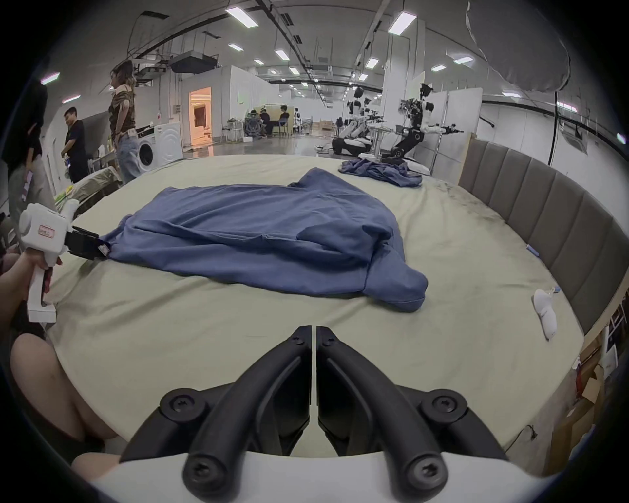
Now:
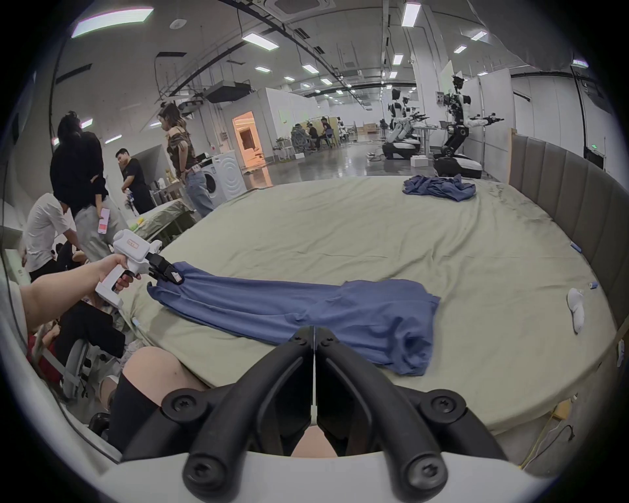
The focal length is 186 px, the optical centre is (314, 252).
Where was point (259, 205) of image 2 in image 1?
[180, 173]
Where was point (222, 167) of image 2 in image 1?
[163, 139]
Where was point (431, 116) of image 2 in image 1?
[389, 120]
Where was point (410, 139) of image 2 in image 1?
[363, 138]
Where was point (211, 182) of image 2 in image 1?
[148, 154]
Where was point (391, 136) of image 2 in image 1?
[344, 132]
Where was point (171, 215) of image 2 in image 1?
[98, 184]
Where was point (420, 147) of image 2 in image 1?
[370, 148]
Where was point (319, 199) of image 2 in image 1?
[244, 169]
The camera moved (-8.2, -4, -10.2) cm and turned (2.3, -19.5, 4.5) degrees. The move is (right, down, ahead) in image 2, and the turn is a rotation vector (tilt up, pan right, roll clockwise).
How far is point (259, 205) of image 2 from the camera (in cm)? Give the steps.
Same point in image 1: (180, 173)
Lens distortion: too large to triangulate
Depth ≈ 91.5 cm
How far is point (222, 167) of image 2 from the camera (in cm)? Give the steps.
Same point in image 1: (163, 139)
Lens distortion: too large to triangulate
Depth ≈ 256.9 cm
